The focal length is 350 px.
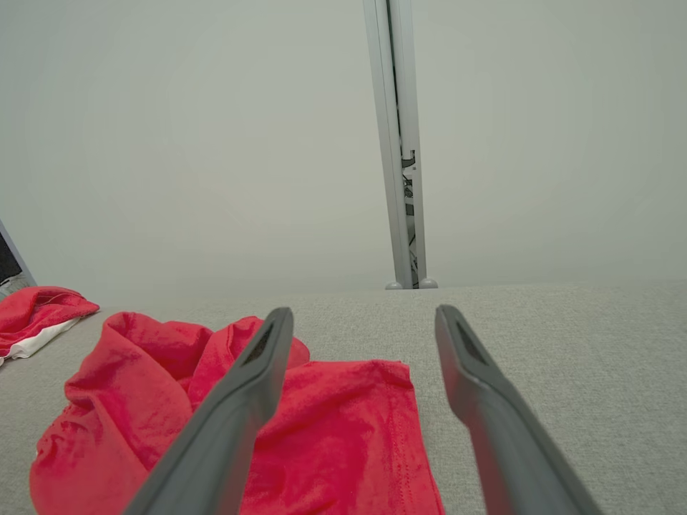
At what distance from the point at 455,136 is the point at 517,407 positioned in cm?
61.4

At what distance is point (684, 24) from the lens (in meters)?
0.467

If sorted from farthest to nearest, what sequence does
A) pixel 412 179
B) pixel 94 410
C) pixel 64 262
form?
pixel 64 262 > pixel 412 179 > pixel 94 410

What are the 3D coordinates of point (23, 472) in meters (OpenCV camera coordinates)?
(-0.236, 0.159, 0.261)

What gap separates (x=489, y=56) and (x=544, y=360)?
1.601 ft

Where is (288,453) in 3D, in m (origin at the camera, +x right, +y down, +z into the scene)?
(-0.033, 0.118, 0.216)

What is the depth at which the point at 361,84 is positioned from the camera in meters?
0.606

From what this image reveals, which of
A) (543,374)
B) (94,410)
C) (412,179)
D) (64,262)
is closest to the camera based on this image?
(94,410)

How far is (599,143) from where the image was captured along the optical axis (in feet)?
1.829

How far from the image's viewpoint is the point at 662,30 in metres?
0.477

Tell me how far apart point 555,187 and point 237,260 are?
0.644 meters

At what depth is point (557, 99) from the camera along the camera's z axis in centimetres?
54.9

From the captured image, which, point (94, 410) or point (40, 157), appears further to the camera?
point (40, 157)

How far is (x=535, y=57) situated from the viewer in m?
0.534

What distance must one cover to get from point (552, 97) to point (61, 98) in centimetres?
91.0

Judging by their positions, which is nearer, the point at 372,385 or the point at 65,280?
the point at 372,385

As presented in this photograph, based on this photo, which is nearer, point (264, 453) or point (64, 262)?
point (264, 453)

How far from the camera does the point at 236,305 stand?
19.11 inches

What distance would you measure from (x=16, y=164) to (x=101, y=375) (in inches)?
34.50

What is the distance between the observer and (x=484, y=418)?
7.0 cm

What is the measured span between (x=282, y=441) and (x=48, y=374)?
1.074ft

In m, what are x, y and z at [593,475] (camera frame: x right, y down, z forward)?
(0.142, 0.124, 0.193)

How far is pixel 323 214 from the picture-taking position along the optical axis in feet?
2.343
